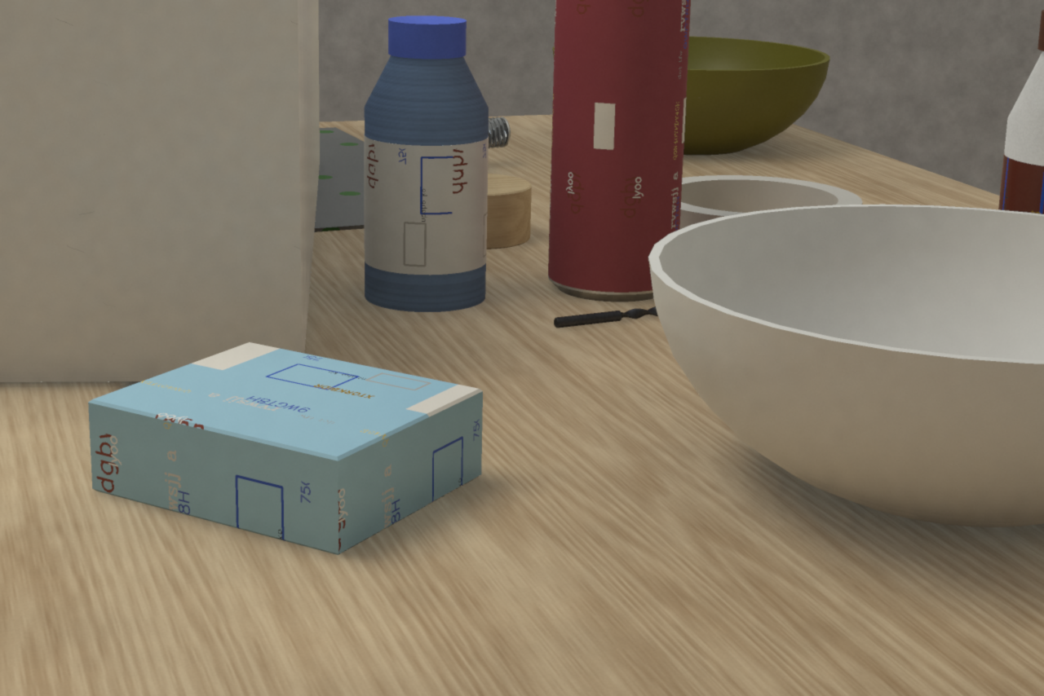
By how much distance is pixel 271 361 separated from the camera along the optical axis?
0.537 metres

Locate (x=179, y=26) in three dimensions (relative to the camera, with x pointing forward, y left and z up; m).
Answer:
(0.567, 0.108, 0.101)

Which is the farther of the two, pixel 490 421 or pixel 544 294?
pixel 544 294

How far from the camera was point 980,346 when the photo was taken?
0.592m

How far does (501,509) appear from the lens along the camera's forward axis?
0.500 metres

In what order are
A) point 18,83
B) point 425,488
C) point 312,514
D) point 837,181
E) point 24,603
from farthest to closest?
point 837,181
point 18,83
point 425,488
point 312,514
point 24,603

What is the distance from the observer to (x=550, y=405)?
0.590 meters

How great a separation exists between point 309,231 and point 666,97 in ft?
0.500

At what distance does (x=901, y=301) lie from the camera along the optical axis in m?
0.601

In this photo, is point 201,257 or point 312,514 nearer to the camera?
point 312,514

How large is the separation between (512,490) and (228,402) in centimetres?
8.4

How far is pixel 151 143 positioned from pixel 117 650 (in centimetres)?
21.6

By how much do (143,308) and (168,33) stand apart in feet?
0.297

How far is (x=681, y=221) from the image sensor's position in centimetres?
77.9

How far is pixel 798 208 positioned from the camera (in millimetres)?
596

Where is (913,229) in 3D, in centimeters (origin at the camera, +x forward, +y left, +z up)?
(60.3, -13.1, 4.0)

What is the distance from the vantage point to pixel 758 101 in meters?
0.998

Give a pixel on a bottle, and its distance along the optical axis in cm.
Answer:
(426,172), 68.2 cm
